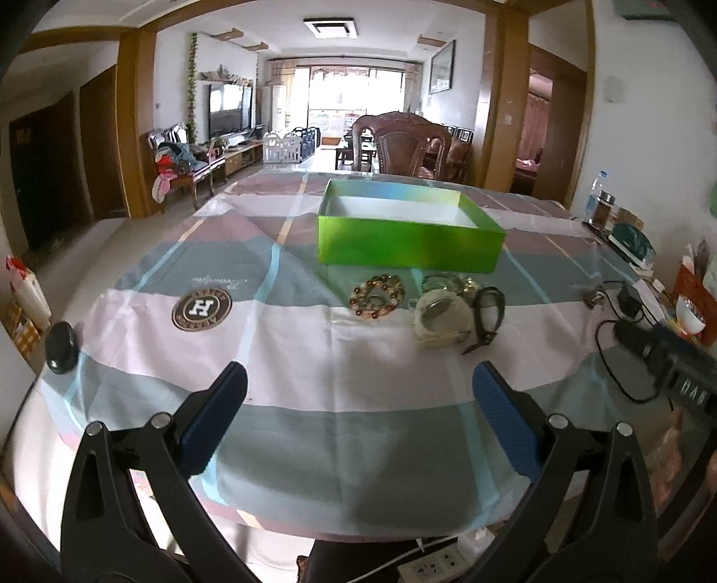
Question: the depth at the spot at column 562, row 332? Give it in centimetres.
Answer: It's 30.0 cm away.

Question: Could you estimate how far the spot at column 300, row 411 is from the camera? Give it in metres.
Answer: Looks like 0.206 m.

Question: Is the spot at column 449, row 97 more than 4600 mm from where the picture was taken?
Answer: No.

